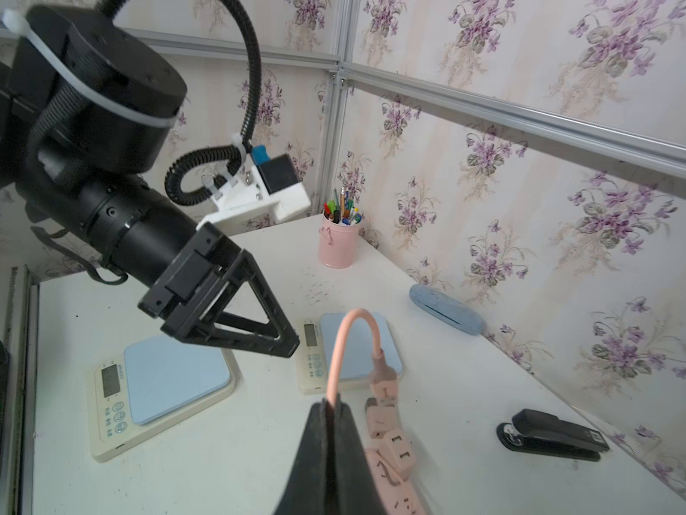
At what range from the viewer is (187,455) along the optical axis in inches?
14.20

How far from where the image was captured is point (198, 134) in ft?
2.082

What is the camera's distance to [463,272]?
663mm

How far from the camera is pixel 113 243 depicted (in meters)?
0.182

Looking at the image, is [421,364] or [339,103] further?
[339,103]

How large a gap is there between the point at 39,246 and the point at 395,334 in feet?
2.398

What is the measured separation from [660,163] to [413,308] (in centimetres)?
41.8

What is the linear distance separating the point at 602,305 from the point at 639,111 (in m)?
0.272

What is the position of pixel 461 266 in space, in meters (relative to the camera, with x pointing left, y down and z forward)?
(-0.263, 0.019, 0.662)

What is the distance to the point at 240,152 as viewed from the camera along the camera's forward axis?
22.6 centimetres

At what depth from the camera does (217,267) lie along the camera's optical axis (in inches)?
7.41

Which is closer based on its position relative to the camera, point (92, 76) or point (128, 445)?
point (92, 76)

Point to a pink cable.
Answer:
(336, 352)

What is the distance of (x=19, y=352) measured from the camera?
1.362ft

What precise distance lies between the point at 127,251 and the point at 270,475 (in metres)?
0.319

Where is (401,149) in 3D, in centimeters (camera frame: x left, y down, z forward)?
(-14.1, -24.5, 71.1)

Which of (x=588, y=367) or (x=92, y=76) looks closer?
(x=92, y=76)

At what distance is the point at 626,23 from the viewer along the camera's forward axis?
0.409 meters
